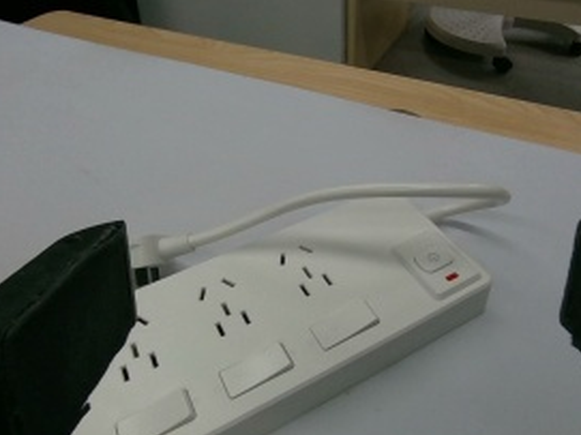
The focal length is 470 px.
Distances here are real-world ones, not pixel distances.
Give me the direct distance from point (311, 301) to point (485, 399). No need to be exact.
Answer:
9 cm
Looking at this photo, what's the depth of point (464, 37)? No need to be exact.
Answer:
163 cm
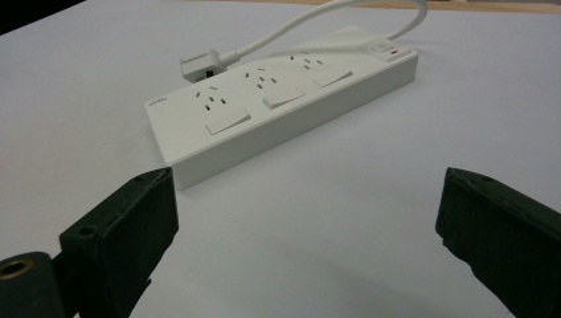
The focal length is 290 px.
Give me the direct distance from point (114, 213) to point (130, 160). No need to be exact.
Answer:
17 cm
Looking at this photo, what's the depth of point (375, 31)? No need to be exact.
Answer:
33 cm
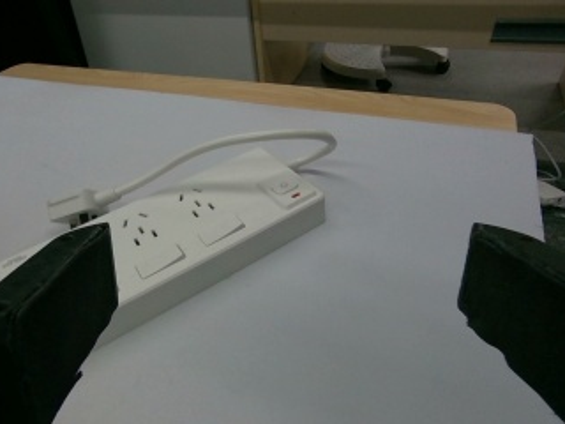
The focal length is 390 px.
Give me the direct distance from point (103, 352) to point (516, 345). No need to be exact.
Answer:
21 cm
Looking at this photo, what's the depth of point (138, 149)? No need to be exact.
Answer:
38 cm
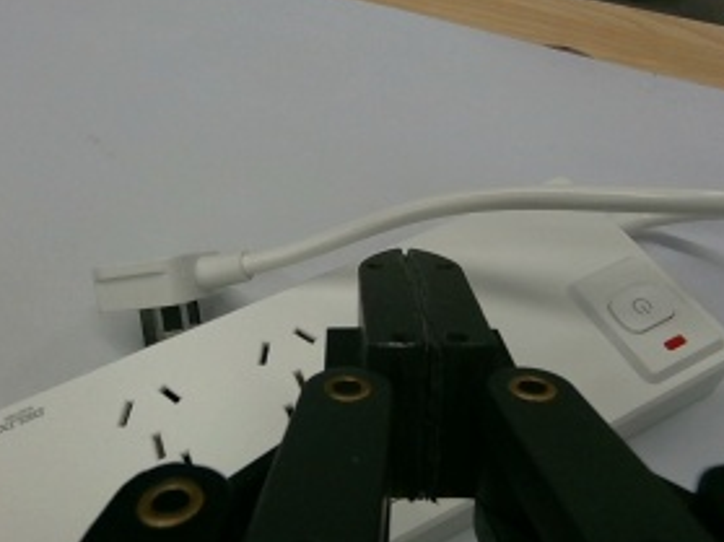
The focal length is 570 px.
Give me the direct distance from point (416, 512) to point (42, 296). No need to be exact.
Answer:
17 cm
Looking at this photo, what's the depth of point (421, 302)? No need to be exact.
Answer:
9 cm
